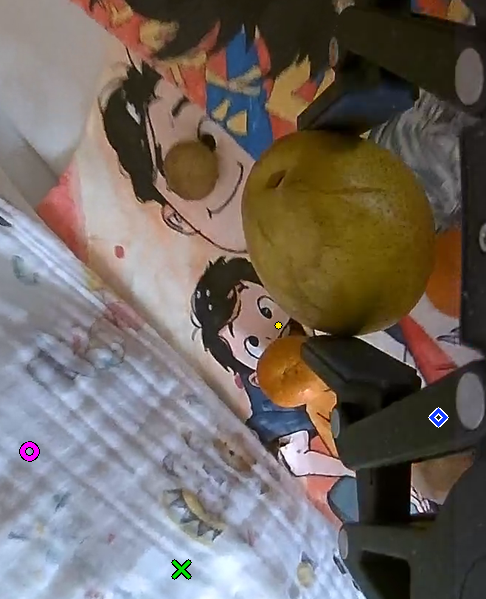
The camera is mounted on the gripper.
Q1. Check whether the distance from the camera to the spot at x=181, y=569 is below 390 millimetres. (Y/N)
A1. Y

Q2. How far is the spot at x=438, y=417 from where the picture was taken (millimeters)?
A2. roughly 67 millimetres

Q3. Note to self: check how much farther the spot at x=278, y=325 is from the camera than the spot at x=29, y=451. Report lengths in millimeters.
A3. roughly 60 millimetres

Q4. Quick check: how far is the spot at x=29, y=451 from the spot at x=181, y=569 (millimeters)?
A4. roughly 95 millimetres

